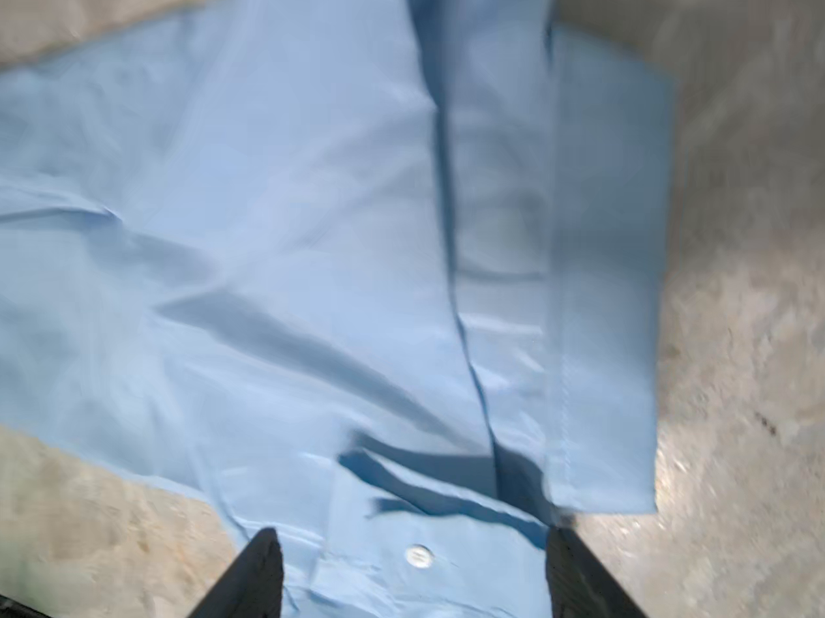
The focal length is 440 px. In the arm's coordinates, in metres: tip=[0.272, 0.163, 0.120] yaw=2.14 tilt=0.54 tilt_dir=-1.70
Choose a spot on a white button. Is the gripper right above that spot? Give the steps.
White button: at (417, 555)
Where the gripper would land: (500, 406)
Error right in the image ≈ -0.031 m
Error up in the image ≈ -0.063 m
Image right, in the arm's axes = (cos(yaw), sin(yaw)) = (cos(2.14), sin(2.14)) = (-0.539, 0.842)
Image up, in the arm's axes = (-sin(yaw), cos(yaw)) = (-0.842, -0.539)
Move = error right × image right + error up × image up = -0.031 × (-0.539, 0.842) + (-0.063) × (-0.842, -0.539) = (0.070, 0.008) m
Target = tip + move = (0.272, 0.163) + (0.070, 0.008) = (0.342, 0.171) m
Distance to move = √(0.070² + 0.008²) = 0.070 m
Lined up (within 0.02 m)? 0.070 ≥ 0.02, so no
